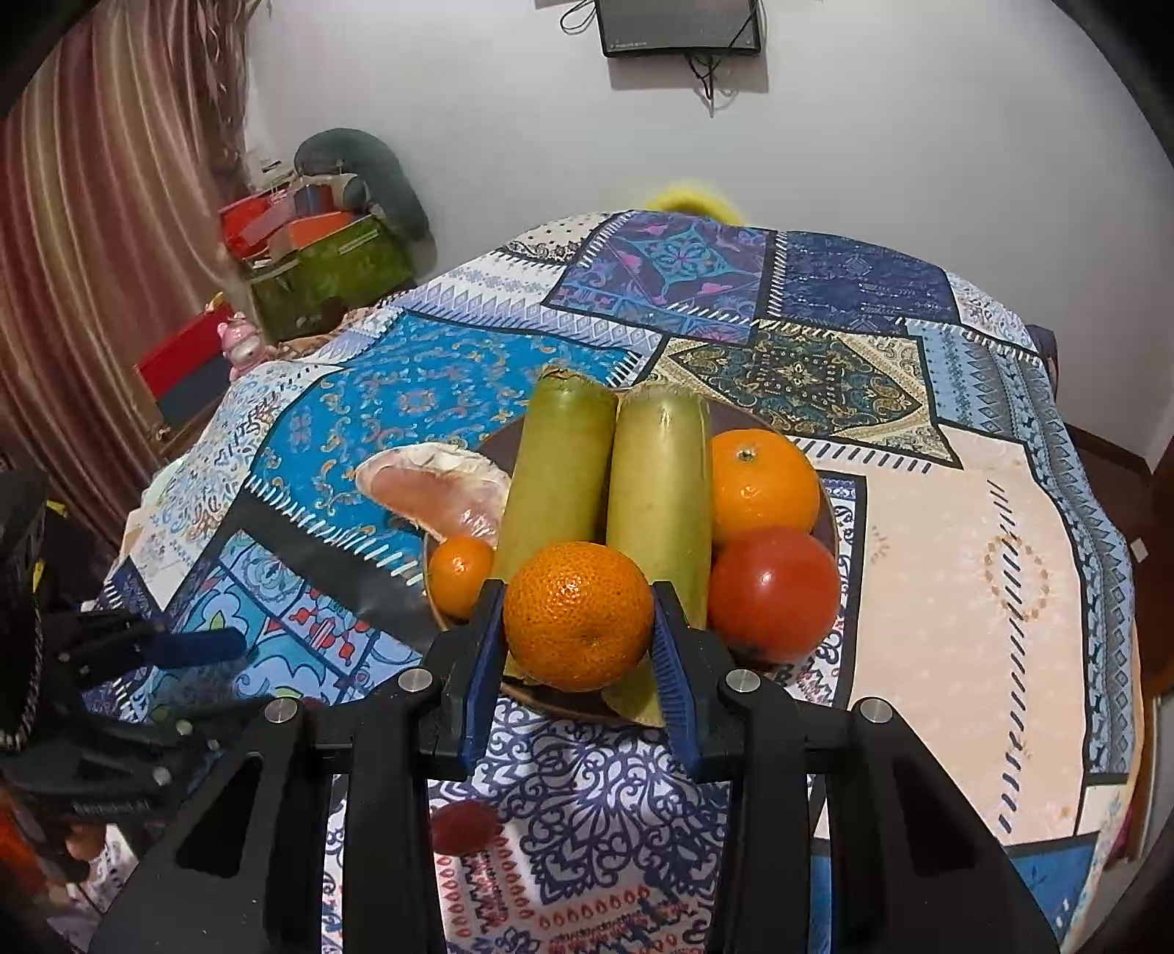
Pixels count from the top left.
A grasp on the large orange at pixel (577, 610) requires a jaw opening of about 3.6 cm.
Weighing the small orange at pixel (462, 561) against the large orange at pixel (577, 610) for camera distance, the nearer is the large orange.
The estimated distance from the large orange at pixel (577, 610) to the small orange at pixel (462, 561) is 8.5 cm.
